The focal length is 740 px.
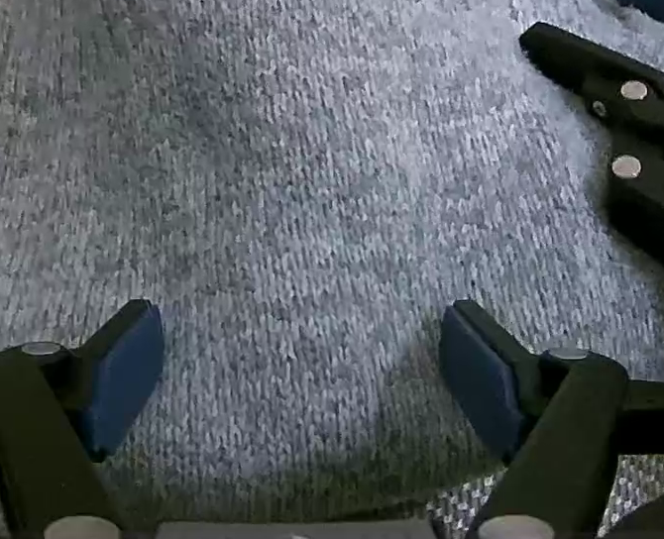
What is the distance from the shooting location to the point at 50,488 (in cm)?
7.1

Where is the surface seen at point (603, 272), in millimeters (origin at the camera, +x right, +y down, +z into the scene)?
(59, 2, 155)

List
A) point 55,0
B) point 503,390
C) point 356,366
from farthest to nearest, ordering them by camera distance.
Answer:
point 55,0 > point 356,366 > point 503,390

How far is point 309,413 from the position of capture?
0.459 ft

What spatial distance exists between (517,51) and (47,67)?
0.127m

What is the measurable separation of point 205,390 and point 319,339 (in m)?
0.024

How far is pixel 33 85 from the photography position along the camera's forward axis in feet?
0.602

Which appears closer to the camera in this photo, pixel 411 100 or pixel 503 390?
pixel 503 390

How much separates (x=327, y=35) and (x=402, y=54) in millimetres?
20

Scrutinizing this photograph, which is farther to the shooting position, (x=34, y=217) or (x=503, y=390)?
(x=34, y=217)

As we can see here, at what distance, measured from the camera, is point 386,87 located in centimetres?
17.5

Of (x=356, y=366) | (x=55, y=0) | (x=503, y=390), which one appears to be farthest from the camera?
(x=55, y=0)

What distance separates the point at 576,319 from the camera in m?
0.151

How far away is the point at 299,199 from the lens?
6.33 inches

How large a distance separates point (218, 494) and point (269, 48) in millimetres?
102

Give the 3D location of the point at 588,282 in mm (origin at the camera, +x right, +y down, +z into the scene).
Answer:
(55, 4, 155)

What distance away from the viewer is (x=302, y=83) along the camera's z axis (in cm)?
17.0

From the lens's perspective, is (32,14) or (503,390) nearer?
(503,390)

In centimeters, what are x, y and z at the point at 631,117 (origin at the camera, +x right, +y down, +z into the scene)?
(7.2, -3.4, 16.5)

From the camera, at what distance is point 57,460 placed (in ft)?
0.252

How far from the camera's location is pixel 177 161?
167mm

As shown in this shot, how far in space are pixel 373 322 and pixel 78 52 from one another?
107mm
